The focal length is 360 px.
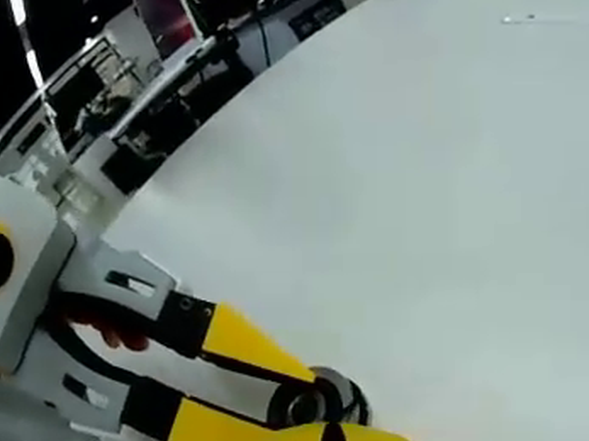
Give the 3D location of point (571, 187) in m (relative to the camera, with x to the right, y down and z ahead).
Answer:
(0.144, -0.021, 0.148)

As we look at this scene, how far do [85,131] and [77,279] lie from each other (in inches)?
152.04

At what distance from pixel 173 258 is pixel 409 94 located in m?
0.264

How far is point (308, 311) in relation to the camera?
191 millimetres

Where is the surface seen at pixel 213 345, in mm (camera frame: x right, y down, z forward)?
(-33, 48, 133)

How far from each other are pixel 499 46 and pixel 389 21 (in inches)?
11.42

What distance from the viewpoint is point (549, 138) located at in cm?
17.8

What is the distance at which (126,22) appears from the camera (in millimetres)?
4311

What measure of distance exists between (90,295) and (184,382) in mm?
97

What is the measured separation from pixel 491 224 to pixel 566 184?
0.167ft

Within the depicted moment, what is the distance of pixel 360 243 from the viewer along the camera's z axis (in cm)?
20.5

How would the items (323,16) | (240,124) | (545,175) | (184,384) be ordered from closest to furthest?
(545,175) → (184,384) → (240,124) → (323,16)

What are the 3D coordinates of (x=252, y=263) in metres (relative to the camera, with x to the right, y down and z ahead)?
(-0.030, 0.030, 0.249)

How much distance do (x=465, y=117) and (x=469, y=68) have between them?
0.089 metres

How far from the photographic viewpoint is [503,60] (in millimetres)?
267

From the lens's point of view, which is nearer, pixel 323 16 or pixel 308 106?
pixel 308 106

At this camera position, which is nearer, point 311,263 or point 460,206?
point 460,206

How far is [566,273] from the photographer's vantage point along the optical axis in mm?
123

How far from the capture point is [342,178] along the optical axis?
26.1cm

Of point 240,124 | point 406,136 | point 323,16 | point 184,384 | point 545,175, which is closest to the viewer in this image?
point 545,175

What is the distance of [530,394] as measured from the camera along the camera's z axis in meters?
0.101

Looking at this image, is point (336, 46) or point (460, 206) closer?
point (460, 206)

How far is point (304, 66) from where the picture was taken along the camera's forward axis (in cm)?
54.1
